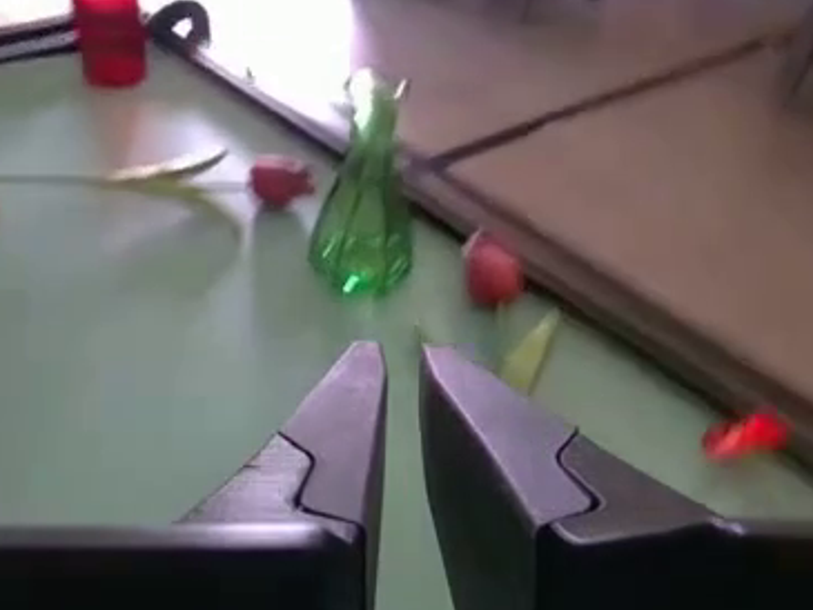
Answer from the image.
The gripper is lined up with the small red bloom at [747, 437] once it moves 18 centimeters right and 15 centimeters down.
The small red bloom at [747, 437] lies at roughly 35 centimeters from the camera.
